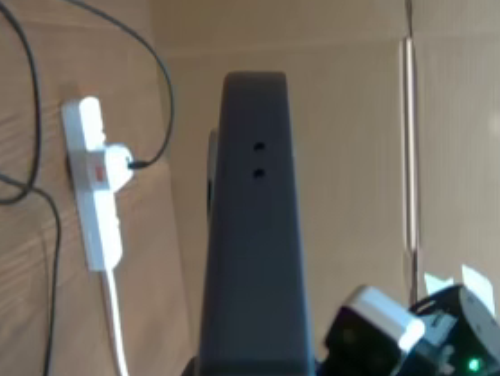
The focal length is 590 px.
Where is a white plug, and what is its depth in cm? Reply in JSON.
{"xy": [99, 161], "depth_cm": 66.1}
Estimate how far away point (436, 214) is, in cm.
107.5
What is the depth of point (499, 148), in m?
1.037
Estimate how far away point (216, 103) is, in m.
1.068
